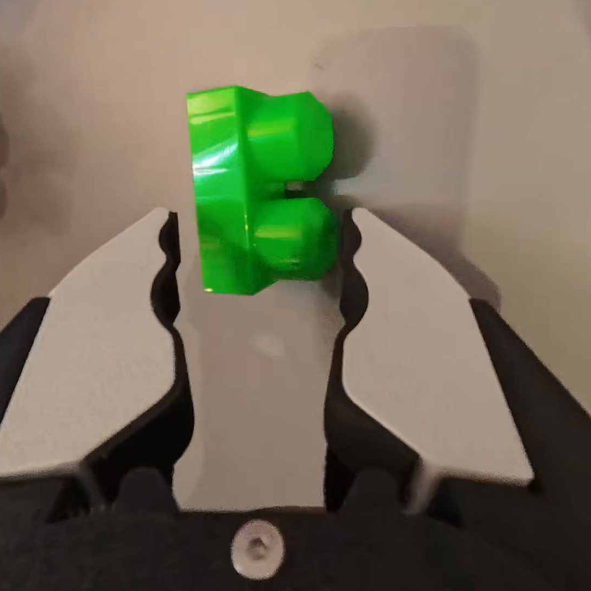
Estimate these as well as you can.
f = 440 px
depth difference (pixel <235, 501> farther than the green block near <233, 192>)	3.4 inches.
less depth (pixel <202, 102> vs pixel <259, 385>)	Pixel <202, 102>.
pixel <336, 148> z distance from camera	5.6 inches.
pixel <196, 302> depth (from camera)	7.6 inches.
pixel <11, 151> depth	9.3 inches.
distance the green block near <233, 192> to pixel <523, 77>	3.3 inches.
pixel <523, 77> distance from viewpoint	4.5 inches.
